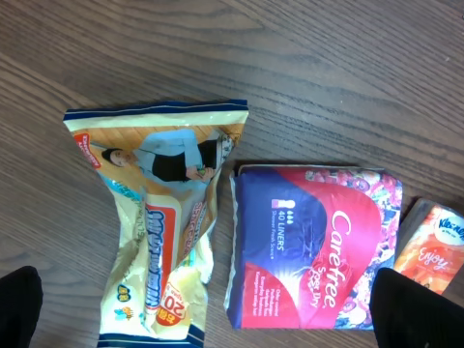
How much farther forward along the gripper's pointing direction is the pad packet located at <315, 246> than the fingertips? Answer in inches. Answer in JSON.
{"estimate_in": 4.5}
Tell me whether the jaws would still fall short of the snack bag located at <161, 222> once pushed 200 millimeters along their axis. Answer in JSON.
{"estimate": false}
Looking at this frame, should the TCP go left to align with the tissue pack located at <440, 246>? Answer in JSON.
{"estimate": false}
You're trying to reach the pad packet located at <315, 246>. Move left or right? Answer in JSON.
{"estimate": "right"}
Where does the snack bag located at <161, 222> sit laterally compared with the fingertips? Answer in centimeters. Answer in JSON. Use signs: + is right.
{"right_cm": -2.6}
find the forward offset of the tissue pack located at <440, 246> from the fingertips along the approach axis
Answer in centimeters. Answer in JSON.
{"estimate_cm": 13.7}
